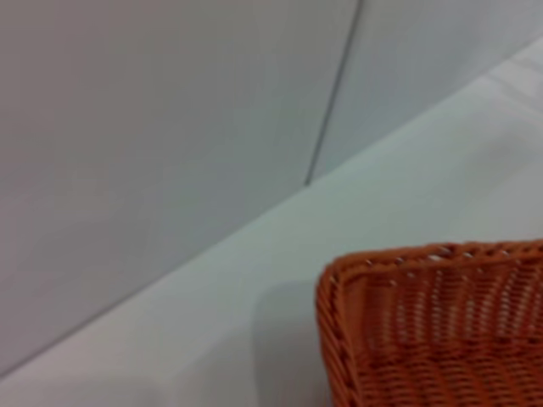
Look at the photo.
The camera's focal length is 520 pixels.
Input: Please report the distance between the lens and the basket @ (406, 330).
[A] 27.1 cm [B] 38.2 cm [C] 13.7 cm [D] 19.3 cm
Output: [B] 38.2 cm
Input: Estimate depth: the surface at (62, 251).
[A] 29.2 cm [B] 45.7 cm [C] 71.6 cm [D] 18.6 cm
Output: [A] 29.2 cm
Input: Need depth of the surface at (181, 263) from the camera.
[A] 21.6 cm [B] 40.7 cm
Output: [B] 40.7 cm
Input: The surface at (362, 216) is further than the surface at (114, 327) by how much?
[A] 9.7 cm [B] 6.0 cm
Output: [A] 9.7 cm
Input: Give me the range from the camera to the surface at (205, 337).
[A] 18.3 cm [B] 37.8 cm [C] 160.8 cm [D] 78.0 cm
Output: [B] 37.8 cm
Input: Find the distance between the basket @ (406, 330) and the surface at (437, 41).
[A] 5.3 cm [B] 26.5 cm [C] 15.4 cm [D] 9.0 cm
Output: [B] 26.5 cm
